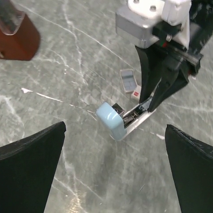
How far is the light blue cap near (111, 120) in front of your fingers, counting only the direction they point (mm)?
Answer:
19 mm
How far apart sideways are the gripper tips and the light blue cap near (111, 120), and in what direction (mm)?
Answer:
Left by 4 mm
